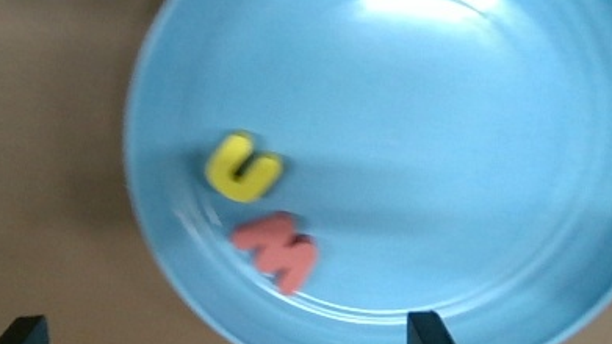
Which way the red letter @ (280, 247) moves to reach the blue plate @ (517, 114), left or right in the image: right.
The move from the red letter @ (280, 247) to the yellow letter @ (243, 166) in camera left/right, up/down and forward/back is 1.5 cm to the left, 3.3 cm up and 0.5 cm back.
Looking at the image, the red letter @ (280, 247) is positioned relative to the blue plate @ (517, 114) in this vertical direction: down.
